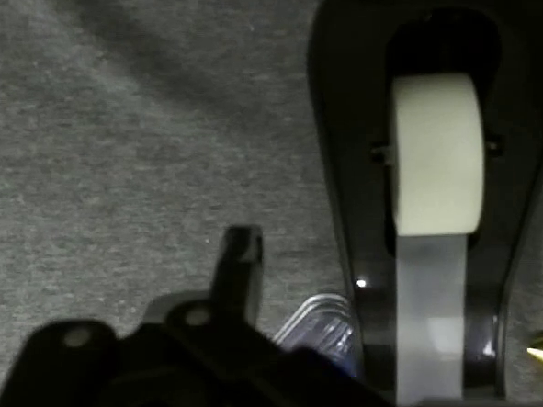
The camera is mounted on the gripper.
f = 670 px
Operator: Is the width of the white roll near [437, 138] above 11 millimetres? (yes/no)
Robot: Yes
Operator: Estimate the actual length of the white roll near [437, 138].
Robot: 40 millimetres
